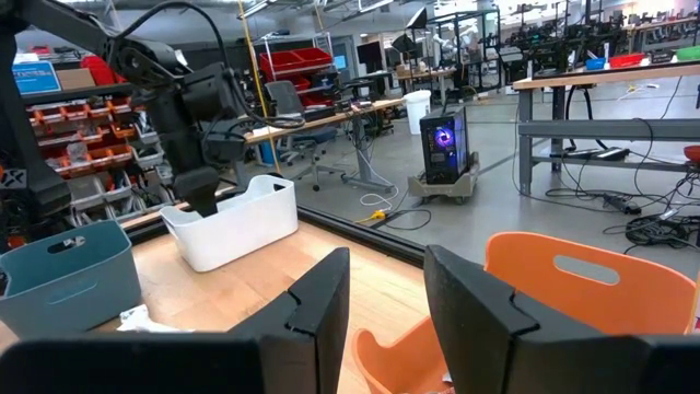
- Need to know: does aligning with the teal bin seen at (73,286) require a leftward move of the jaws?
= Yes.
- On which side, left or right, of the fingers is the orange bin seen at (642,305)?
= right
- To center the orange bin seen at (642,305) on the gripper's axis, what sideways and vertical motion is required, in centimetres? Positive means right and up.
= [19.7, -10.3]
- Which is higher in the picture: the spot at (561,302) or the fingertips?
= The fingertips.
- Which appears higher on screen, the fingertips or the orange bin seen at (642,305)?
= The fingertips.
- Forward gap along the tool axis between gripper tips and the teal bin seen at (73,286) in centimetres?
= 24.3
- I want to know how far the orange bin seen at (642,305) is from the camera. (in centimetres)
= 25.1
